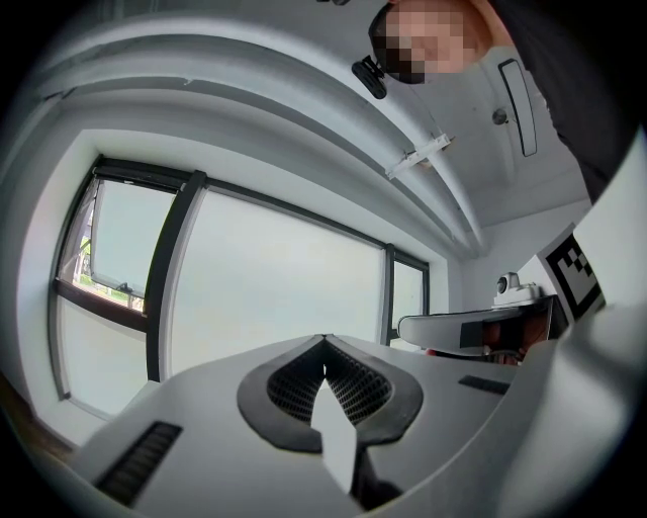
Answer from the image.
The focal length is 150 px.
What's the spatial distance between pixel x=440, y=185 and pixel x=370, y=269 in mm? 925 millimetres
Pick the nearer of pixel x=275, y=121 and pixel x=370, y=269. pixel x=275, y=121
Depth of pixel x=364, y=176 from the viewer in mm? 949 millimetres
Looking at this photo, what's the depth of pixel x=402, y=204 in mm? 1165 millimetres
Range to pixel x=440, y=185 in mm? 959 millimetres
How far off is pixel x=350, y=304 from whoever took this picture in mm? 1202 millimetres
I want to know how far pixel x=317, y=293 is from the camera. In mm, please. 1065 millimetres
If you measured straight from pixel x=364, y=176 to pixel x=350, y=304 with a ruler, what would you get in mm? 964 millimetres
